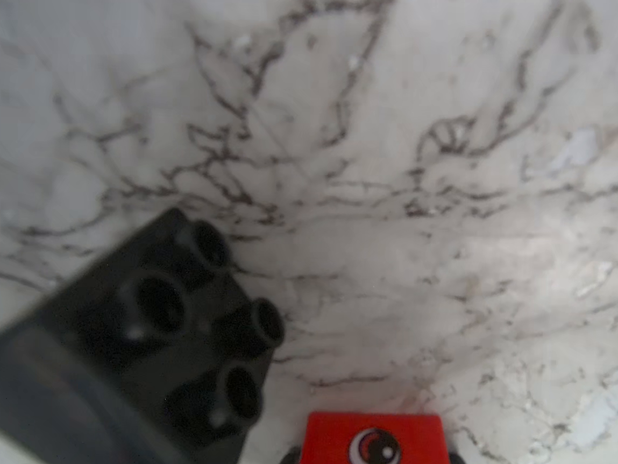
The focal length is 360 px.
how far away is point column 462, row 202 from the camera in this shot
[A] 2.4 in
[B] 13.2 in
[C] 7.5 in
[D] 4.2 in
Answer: [A]
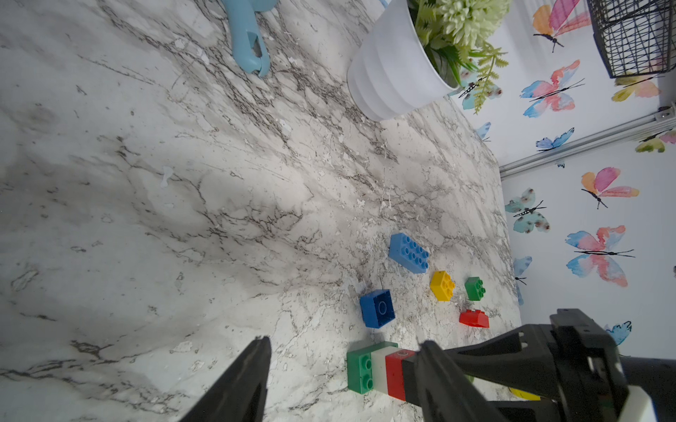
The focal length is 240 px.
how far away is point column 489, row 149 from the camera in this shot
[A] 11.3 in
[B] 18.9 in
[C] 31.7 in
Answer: [C]
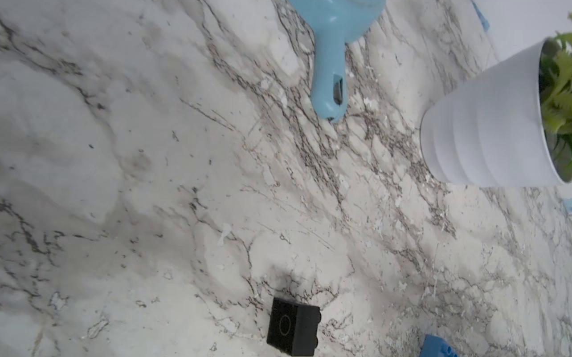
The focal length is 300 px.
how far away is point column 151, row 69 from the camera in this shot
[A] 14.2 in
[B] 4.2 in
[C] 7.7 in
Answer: [C]
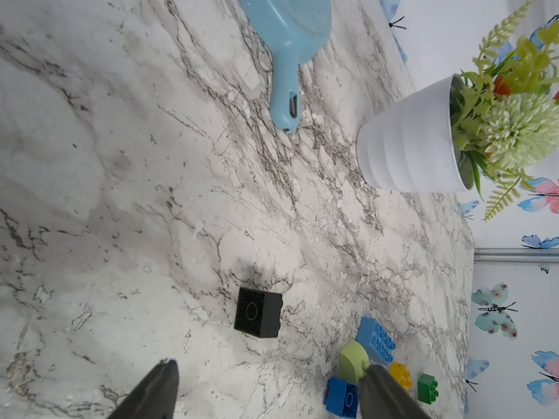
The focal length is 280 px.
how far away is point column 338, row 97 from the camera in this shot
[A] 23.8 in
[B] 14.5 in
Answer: [B]
